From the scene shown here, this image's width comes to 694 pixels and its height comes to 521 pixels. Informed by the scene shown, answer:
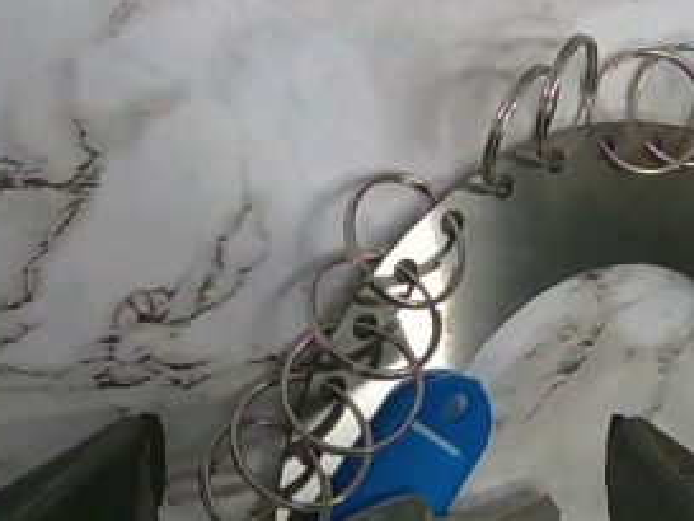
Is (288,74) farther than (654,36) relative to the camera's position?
No

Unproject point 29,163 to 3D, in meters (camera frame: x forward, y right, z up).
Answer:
(0.139, -0.043, 0.013)

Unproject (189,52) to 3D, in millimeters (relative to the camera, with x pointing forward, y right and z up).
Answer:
(145, -22, 29)

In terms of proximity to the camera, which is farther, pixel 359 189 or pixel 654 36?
pixel 654 36

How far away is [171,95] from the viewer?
0.476 feet

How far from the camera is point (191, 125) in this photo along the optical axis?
5.81 inches

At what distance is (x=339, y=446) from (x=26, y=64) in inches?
2.98

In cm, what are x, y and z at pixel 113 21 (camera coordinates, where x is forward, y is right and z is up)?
(14.0, -3.1, 3.2)

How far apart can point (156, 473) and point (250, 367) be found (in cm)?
2.2

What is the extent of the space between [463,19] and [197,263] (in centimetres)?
5.9

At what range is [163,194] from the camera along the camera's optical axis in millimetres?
148

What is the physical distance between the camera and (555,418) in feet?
0.629

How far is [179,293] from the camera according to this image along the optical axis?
0.152 m

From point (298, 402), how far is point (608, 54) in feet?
0.273

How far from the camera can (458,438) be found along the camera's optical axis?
173mm

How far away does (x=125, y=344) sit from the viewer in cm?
15.0

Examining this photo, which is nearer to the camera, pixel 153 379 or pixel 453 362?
pixel 153 379

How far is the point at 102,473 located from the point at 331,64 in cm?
7.0

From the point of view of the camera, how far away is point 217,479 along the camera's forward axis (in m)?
0.161

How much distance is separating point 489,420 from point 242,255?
0.179ft

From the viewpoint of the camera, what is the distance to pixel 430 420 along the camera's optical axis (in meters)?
0.170
